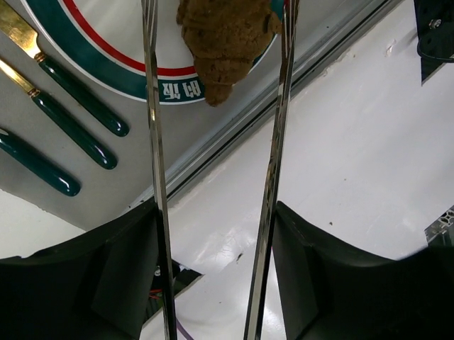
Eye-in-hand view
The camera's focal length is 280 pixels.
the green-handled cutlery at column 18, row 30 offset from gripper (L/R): 14 centimetres to the left
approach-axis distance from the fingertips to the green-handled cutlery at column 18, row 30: 11 centimetres
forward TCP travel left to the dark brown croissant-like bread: 12 centimetres
